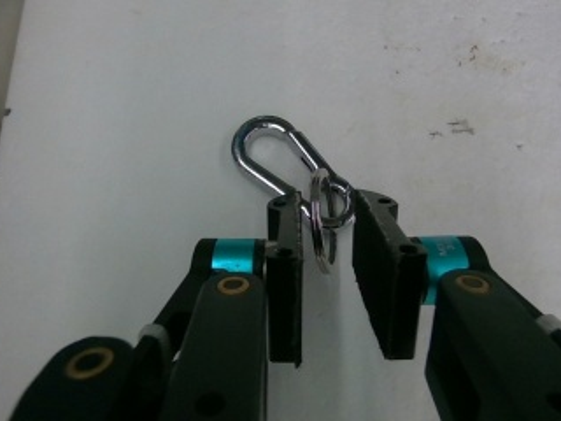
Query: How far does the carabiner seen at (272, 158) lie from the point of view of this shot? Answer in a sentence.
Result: In this image, the depth of the carabiner seen at (272, 158) is roughly 131 millimeters.
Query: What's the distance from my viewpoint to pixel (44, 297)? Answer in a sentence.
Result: The camera is separated from pixel (44, 297) by 118 millimeters.
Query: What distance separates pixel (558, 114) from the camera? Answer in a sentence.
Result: Relative to the camera, pixel (558, 114) sits at a depth of 135 millimeters.
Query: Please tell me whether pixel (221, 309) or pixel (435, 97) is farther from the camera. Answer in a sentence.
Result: Of pixel (221, 309) and pixel (435, 97), the one farther from the camera is pixel (435, 97).
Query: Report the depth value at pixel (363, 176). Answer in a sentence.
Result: Pixel (363, 176) sits 129 millimeters from the camera.
